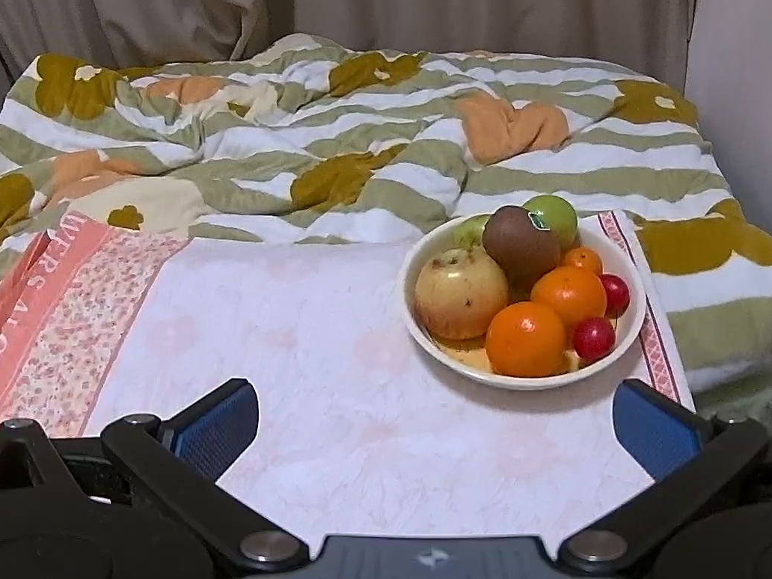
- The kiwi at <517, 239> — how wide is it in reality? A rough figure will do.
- 62 mm.
